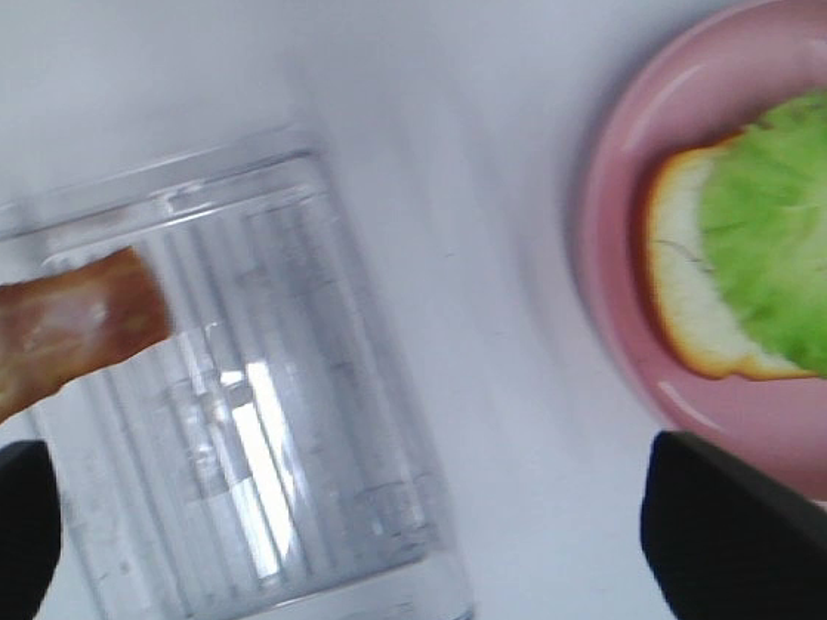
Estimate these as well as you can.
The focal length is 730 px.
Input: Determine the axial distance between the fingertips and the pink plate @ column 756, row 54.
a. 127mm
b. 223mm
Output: b
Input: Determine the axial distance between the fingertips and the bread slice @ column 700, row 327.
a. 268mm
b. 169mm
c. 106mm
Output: b
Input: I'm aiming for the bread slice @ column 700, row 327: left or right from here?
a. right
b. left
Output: a
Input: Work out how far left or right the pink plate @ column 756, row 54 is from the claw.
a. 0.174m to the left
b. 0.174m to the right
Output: b
